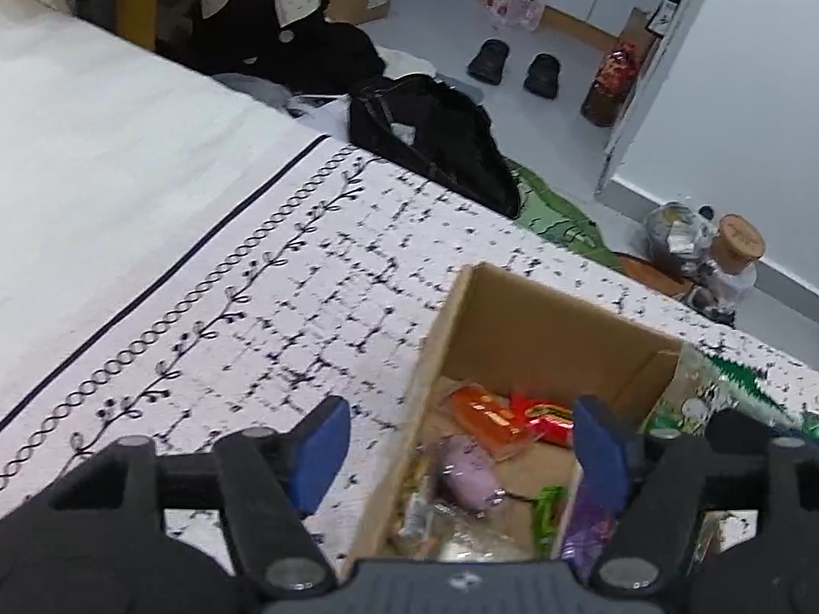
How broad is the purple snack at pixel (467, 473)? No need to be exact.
Roughly 3 centimeters
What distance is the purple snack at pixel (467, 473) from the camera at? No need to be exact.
Roughly 28 centimeters
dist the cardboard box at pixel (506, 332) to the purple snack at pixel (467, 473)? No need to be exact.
Roughly 9 centimeters
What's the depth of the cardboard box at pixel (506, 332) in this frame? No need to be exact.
Roughly 34 centimeters
